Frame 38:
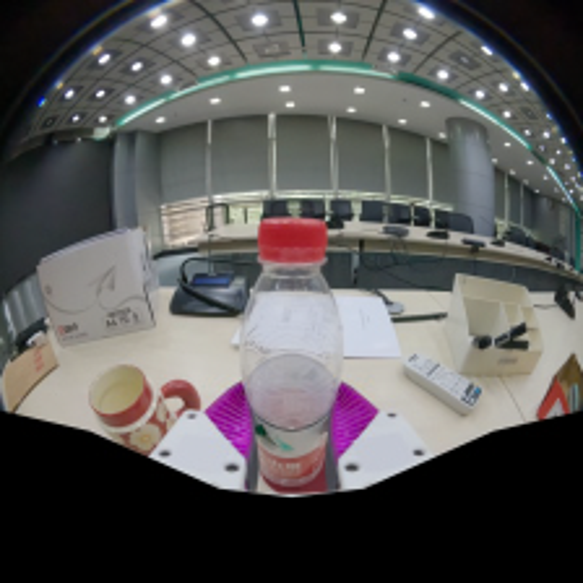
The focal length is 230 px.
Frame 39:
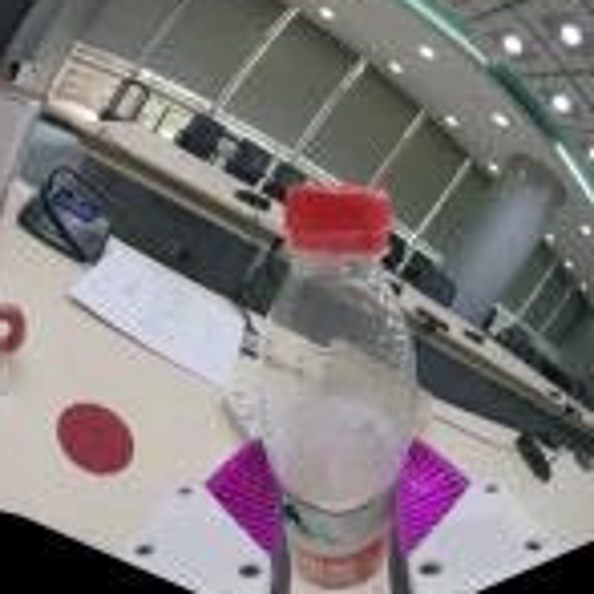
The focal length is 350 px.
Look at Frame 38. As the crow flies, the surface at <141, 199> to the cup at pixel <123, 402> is 4.76 meters.
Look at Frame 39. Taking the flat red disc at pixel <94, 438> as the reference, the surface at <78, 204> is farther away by 0.27 meters.
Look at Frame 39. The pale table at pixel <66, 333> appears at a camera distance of 0.39 meters.
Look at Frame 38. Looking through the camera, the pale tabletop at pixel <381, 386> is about 0.29 meters away.
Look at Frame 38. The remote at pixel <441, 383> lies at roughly 0.24 meters from the camera.
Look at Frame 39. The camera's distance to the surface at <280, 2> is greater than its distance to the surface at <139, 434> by 3.29 meters.
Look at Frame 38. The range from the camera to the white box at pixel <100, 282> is 0.34 meters.
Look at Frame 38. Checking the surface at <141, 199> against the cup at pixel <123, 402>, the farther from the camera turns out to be the surface at <141, 199>.
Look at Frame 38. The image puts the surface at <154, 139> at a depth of 3.37 meters.
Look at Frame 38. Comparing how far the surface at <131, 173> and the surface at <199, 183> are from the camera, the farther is the surface at <199, 183>.
